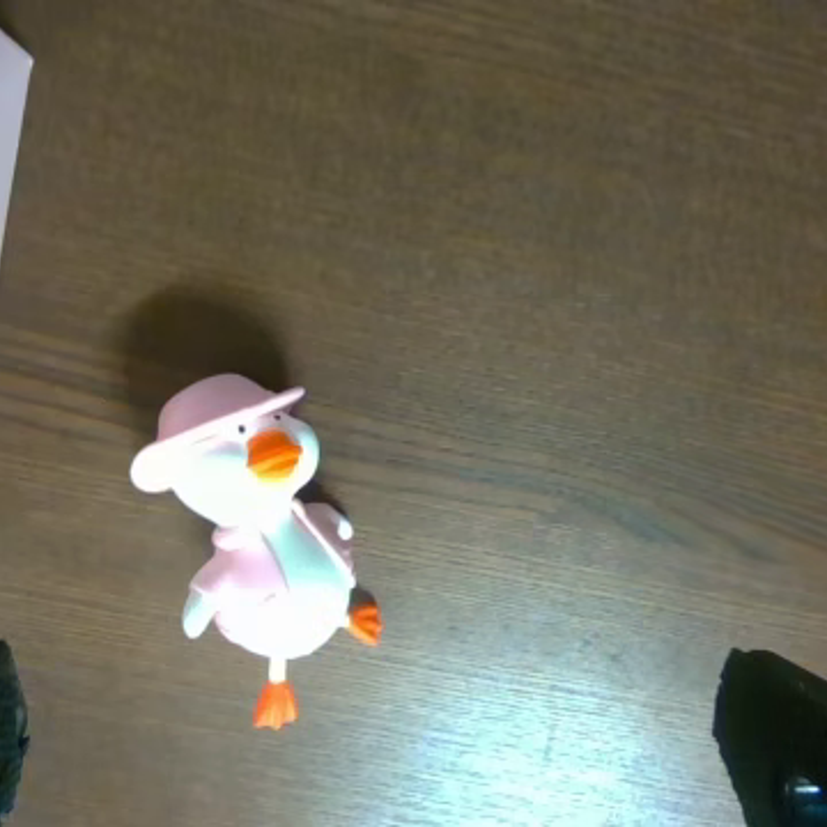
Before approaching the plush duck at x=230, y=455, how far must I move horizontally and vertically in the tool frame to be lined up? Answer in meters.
You'd move 0.050 m to the left and 0.045 m down.
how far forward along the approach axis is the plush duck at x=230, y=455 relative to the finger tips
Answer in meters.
0.146 m or so.
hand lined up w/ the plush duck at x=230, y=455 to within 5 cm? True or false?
false
